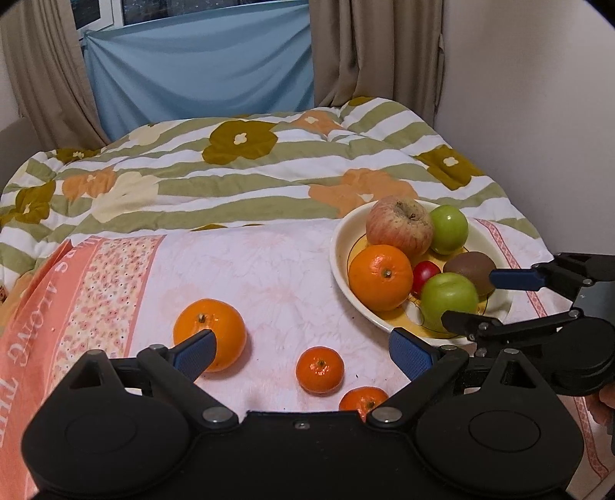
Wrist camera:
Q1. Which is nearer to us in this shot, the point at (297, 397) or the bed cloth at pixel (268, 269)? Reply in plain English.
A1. The point at (297, 397), by the look of it.

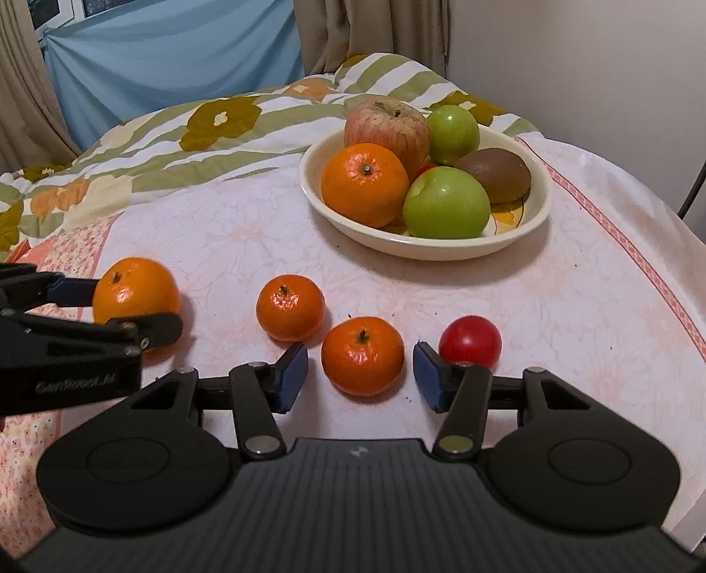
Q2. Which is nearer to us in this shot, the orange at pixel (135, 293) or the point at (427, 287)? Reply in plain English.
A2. The orange at pixel (135, 293), by the look of it.

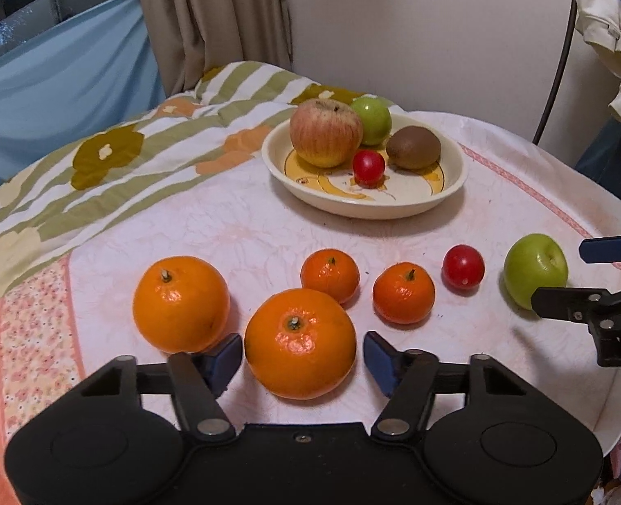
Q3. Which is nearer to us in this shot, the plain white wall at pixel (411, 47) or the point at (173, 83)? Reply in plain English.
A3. The plain white wall at pixel (411, 47), by the look of it.

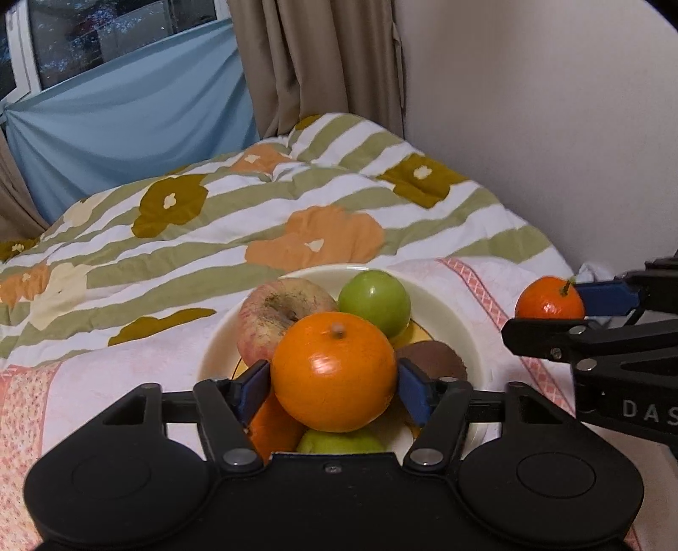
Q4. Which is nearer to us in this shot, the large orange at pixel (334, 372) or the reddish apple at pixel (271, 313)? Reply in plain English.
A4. The large orange, by the look of it.

